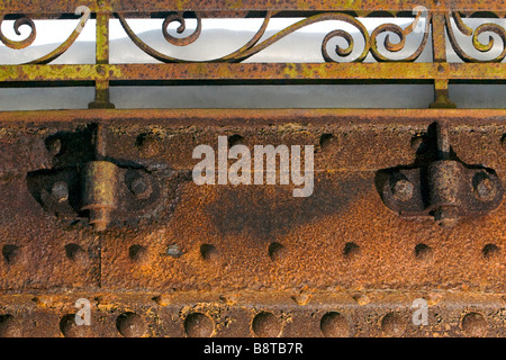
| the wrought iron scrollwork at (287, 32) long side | 0.388 m |
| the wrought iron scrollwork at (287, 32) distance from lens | 1.116 m |
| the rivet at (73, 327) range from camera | 1.067 m |
